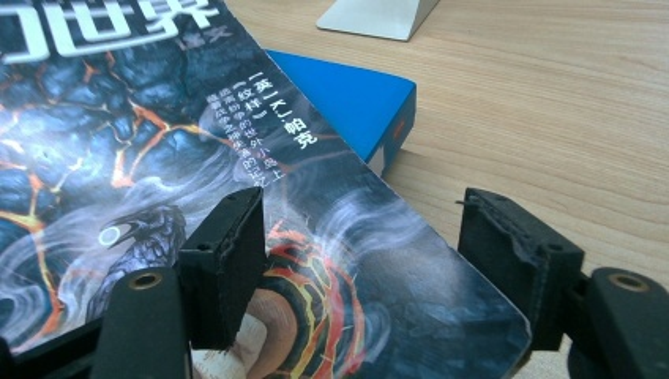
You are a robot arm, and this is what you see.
Point <597, 90> farther than point <373, 163> by?
(A) 2.1 centimetres (B) 4.5 centimetres (C) 1.0 centimetres (D) 9.7 centimetres

(B) 4.5 centimetres

What's farther from the viewpoint: the cover seen at <158, 158> or point <657, 172>?
(A) point <657, 172> (B) the cover seen at <158, 158>

(A) point <657, 172>

Please tell me the depth of point <540, 316> as seen from the camera.
(A) 10.7 centimetres (B) 6.9 centimetres

(B) 6.9 centimetres

Depth to point <112, 57>, please.
(A) 17.1 centimetres (B) 11.3 centimetres

(A) 17.1 centimetres

Need the camera-distance difference: point <425, 38> minus point <57, 57>.
(A) 4.0 centimetres (B) 7.6 centimetres (C) 2.1 centimetres

(B) 7.6 centimetres

Please determine how far apart point <540, 316> and the cover seen at <158, 158> are.
(A) 12.4 centimetres (B) 24.3 centimetres

(A) 12.4 centimetres

